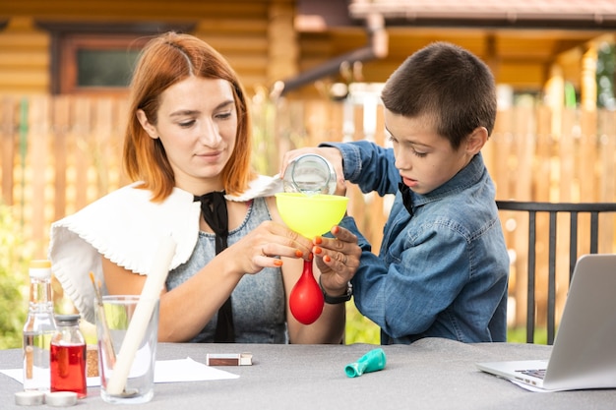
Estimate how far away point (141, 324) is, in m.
1.667
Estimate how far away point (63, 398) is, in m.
1.673
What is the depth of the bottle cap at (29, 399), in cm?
168.0
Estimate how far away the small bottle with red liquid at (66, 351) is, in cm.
172.7
